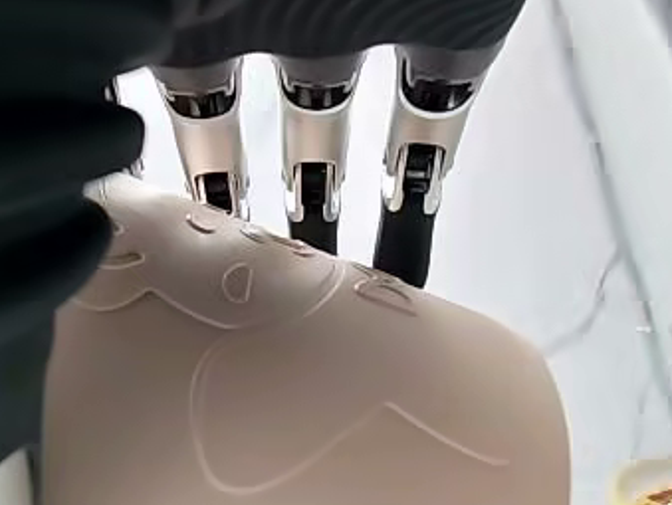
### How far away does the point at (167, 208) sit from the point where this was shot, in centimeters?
about 10.7 cm

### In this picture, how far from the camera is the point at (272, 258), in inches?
about 4.2 in

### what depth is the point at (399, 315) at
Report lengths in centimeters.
about 11.0 cm

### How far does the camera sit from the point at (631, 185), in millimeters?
about 691 mm

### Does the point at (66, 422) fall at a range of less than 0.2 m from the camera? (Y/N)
Y

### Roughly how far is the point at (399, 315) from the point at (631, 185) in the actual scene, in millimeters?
about 658 mm

